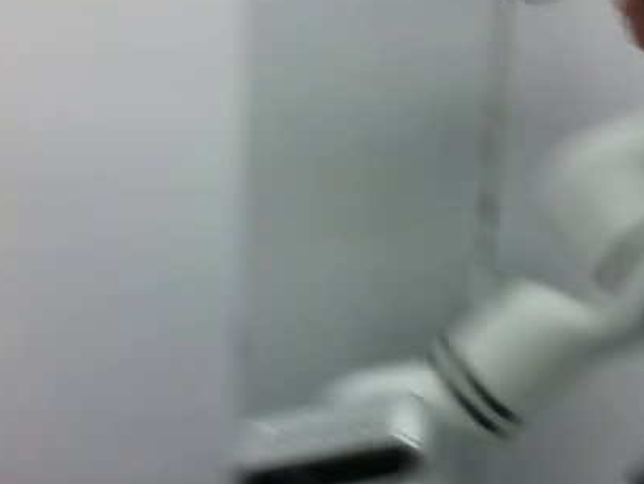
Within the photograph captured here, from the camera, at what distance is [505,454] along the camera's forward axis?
4.727 feet

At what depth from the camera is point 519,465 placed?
1448mm

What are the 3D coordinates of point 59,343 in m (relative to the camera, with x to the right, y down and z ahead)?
(-0.231, 0.090, 0.850)

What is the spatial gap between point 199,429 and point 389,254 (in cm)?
56.9

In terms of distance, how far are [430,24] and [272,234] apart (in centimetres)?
38.7

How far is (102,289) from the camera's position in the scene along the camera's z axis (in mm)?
846

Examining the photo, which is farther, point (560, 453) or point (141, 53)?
point (560, 453)

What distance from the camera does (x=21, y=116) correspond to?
80.4 centimetres

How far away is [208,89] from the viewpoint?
82.6cm

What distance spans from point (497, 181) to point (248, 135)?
0.404 metres

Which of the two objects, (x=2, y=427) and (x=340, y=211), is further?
(x=340, y=211)

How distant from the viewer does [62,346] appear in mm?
851

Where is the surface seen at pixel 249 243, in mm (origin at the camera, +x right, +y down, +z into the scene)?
(-98, 2, 1309)

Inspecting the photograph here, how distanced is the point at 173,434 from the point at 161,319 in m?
0.110

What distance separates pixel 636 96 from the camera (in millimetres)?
1453

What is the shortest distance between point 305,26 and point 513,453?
69.2 cm

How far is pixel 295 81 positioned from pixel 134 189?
513mm

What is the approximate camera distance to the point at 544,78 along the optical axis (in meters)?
1.443

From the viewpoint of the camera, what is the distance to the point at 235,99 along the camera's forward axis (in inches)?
50.04

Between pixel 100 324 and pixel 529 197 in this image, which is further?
pixel 529 197

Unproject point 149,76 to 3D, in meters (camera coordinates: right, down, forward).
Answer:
(-0.145, -0.139, 0.814)
